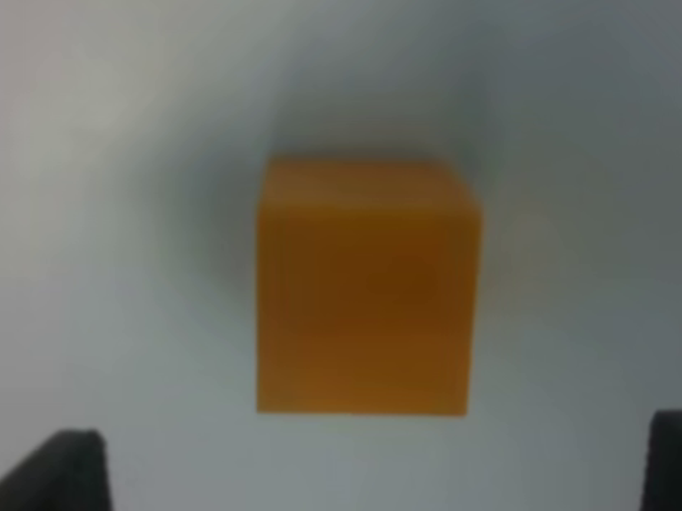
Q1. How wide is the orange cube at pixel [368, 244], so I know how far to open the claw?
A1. 1.5 inches.

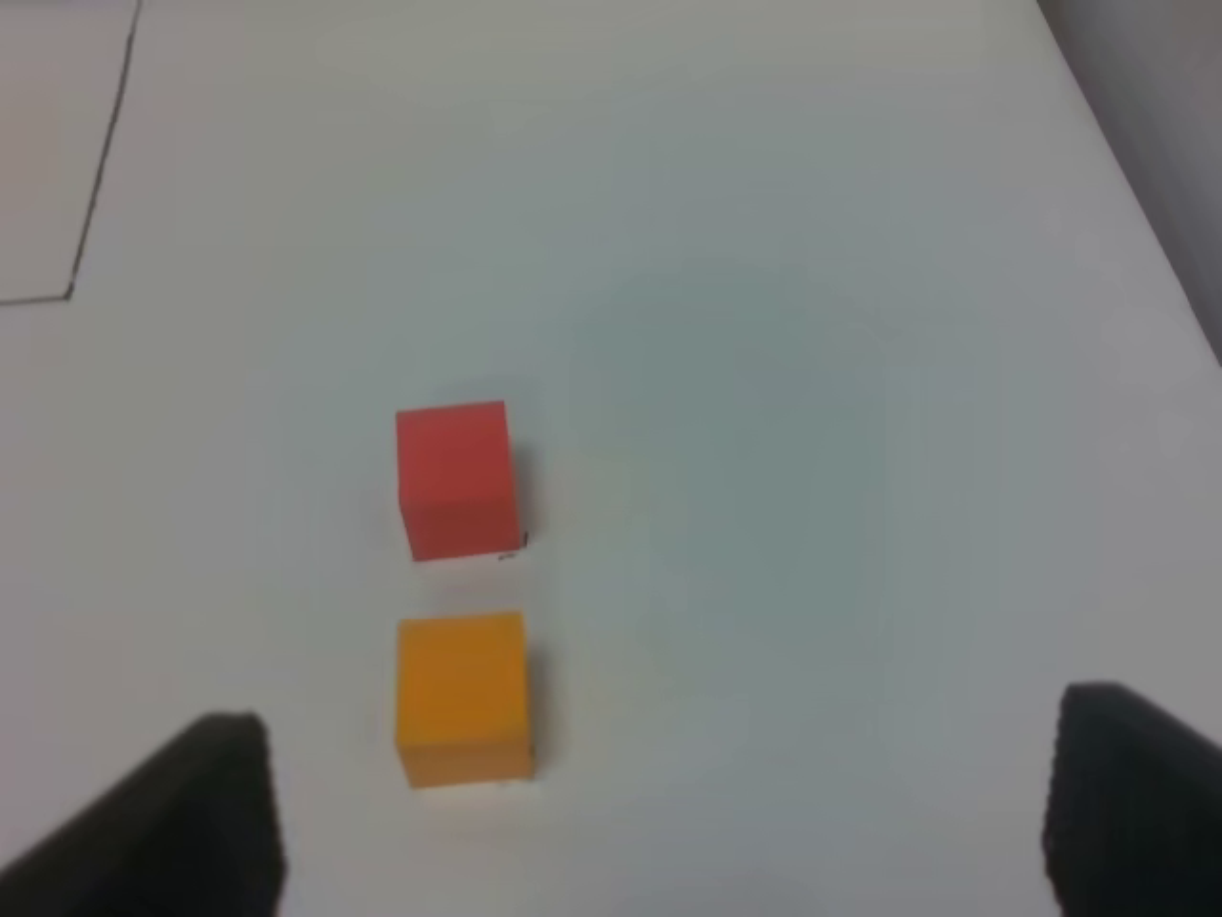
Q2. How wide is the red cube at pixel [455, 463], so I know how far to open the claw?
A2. 1.5 inches.

